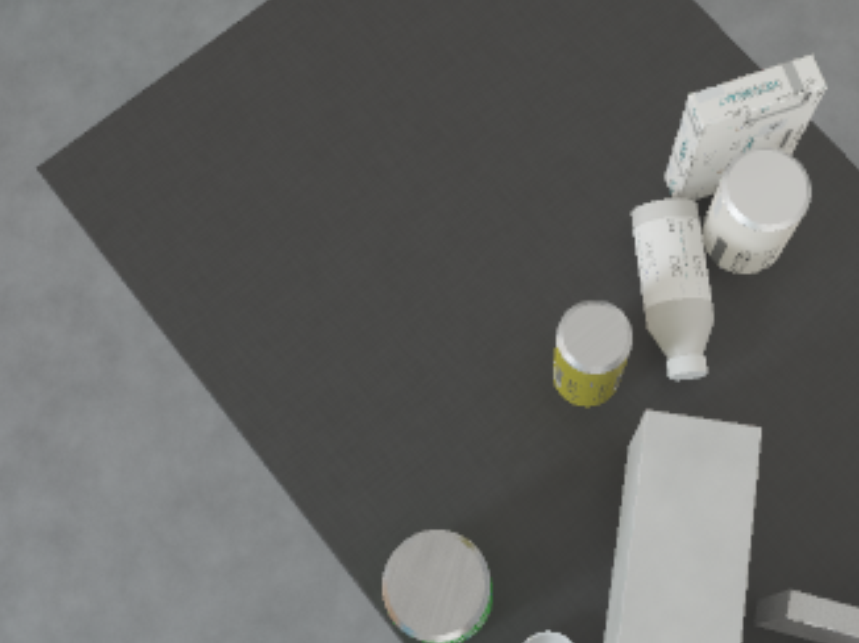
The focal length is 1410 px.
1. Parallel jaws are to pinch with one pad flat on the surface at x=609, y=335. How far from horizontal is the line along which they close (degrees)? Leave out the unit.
89
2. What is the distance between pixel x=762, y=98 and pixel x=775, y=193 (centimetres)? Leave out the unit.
8
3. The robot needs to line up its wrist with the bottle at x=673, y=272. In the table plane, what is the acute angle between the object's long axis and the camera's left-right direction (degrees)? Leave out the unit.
85
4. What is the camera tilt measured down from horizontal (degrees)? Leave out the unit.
76
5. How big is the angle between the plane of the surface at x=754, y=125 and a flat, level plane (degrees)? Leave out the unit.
90
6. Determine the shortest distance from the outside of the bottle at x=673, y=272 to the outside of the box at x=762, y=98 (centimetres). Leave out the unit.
1
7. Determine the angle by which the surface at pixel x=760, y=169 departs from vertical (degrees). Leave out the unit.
90
